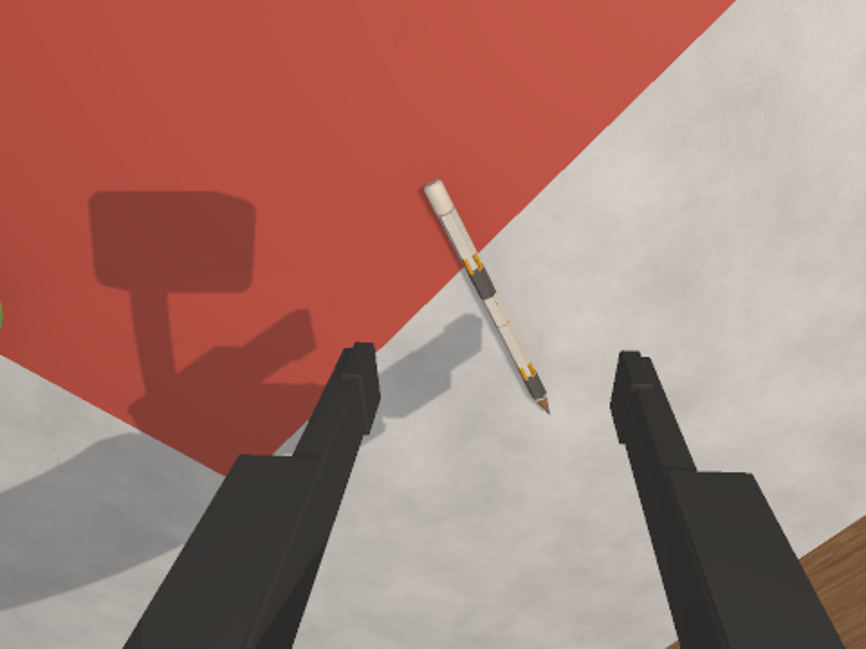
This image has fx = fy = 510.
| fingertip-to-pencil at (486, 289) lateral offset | Left: 6 millimetres |
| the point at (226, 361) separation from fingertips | 183 millimetres |
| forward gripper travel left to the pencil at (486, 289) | 83 millimetres |
